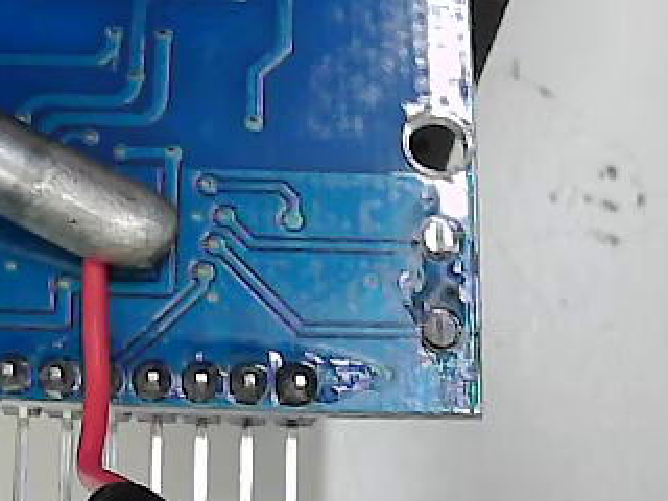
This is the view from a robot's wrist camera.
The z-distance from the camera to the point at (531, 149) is 24.4 cm.
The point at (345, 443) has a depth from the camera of 22.6 cm.
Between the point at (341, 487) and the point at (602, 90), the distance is 8.3 cm.
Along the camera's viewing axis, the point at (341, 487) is 22.4 cm out.
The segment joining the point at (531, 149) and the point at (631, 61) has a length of 2.6 cm.
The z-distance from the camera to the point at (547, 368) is 23.2 cm.
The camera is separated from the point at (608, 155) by 24.5 cm.
